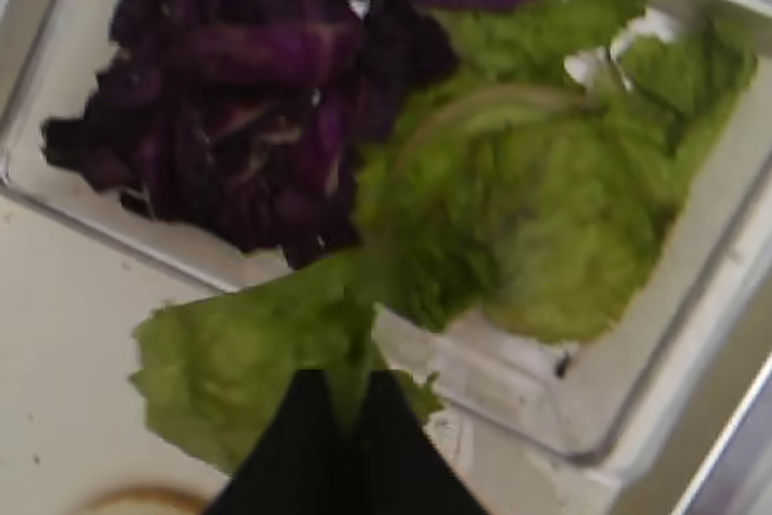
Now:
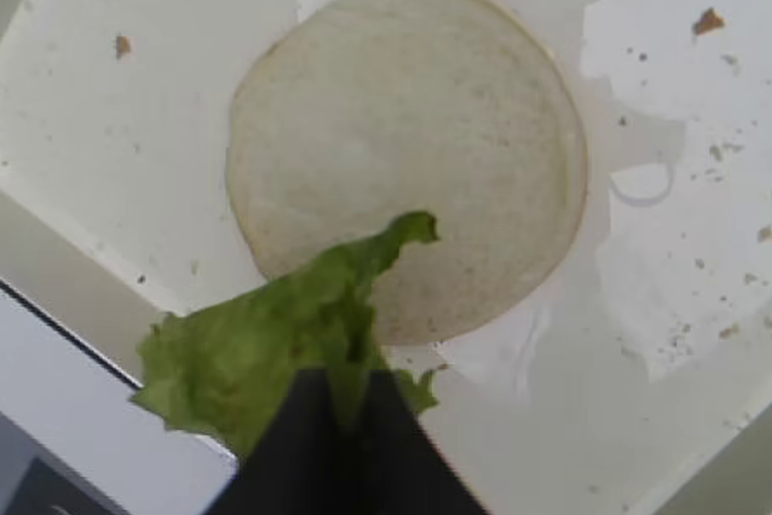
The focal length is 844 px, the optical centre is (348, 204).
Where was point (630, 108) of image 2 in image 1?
out of view
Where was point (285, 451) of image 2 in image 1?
on the gripper
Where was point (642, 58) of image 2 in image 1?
out of view
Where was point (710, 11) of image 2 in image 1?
hidden
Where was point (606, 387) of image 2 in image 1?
out of view
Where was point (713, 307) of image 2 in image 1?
out of view
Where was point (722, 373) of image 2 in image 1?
out of view
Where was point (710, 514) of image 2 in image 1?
out of view
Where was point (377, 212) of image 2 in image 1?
out of view
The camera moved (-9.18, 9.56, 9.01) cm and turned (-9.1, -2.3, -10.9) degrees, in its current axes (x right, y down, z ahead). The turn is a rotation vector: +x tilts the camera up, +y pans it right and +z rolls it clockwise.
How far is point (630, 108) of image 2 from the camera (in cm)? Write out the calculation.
Match in image 1: out of view, so can't triangulate
Depth ≈ 21.9 cm
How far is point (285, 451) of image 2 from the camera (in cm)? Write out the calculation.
Match in image 1: it moves with the camera, so can't triangulate
Depth ≈ 9.3 cm
